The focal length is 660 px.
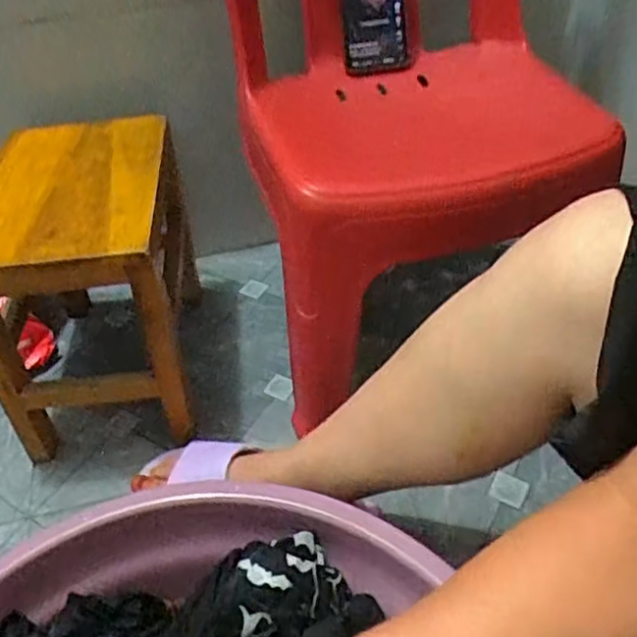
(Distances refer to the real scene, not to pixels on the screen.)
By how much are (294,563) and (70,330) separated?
0.573m

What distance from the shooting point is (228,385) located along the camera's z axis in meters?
0.827

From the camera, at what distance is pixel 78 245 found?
0.592 metres

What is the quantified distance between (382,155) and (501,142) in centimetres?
16.0

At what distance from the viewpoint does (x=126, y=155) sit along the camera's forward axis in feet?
2.294

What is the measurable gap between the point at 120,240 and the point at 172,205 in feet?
1.072

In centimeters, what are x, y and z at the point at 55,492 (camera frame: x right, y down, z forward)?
(-29.5, 19.4, 73.8)

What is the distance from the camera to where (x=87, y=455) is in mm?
766

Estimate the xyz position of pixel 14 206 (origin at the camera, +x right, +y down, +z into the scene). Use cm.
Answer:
(-30.6, -11.2, 64.6)

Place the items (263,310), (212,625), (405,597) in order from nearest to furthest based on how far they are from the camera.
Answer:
(212,625) → (405,597) → (263,310)

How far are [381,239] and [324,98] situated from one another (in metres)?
0.277

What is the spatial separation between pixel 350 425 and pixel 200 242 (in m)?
0.570

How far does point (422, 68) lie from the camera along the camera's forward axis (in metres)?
0.758

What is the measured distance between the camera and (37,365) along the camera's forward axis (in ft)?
2.873

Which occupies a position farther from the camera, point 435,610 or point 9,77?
point 9,77

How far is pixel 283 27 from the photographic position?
80.0 centimetres

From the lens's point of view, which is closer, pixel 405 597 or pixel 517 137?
pixel 405 597

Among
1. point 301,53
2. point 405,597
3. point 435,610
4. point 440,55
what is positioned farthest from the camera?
point 301,53

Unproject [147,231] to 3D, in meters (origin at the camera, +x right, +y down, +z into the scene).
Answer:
(-0.163, -0.083, 0.618)

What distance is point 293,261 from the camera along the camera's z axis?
2.041ft

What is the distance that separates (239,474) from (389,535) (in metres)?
0.192

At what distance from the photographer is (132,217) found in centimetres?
62.8

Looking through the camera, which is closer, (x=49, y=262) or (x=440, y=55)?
(x=49, y=262)
